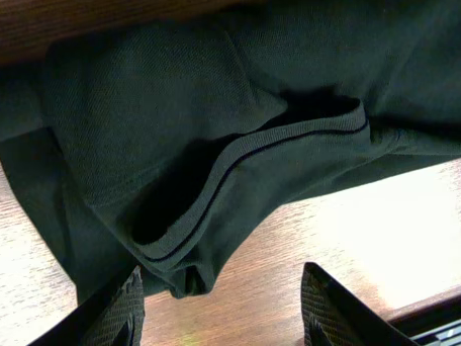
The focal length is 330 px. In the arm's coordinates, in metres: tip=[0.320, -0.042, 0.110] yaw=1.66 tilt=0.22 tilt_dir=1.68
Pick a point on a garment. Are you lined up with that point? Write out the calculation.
Garment: at (177, 124)
Where the gripper would land: (188, 163)
Gap right in the picture ≈ -0.005 m
Gap up in the picture ≈ 0.022 m
Picture right, in the arm's axes = (cos(yaw), sin(yaw)) = (cos(1.66), sin(1.66)) = (-0.089, 0.996)
Picture up, in the arm's axes = (-sin(yaw), cos(yaw)) = (-0.996, -0.089)
Move = gap right × picture right + gap up × picture up = -0.005 × (-0.089, 0.996) + 0.022 × (-0.996, -0.089) = (-0.021, -0.007) m
Goal = tip + move = (0.320, -0.042) + (-0.021, -0.007) = (0.299, -0.049) m
Length of the move = √((-0.021)² + (-0.007)²) = 0.022 m
Lined up (within 0.02 m)? 0.022 ≥ 0.02, so no
